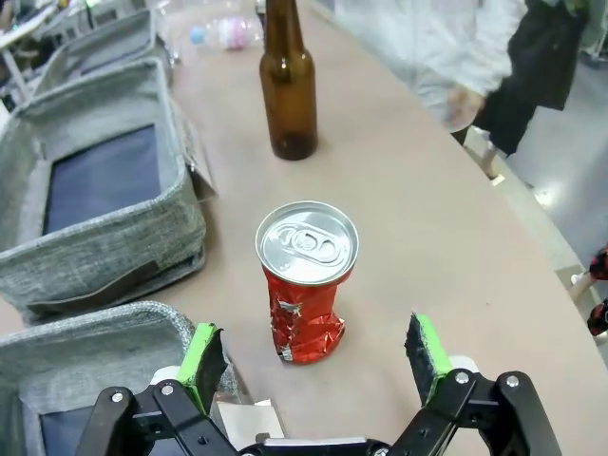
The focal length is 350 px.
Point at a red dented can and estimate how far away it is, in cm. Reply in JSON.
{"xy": [307, 241], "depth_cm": 17.2}
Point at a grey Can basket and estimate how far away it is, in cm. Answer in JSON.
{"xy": [110, 258], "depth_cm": 23.1}
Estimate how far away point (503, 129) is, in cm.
111.0
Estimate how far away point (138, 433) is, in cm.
8.5
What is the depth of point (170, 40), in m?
0.52
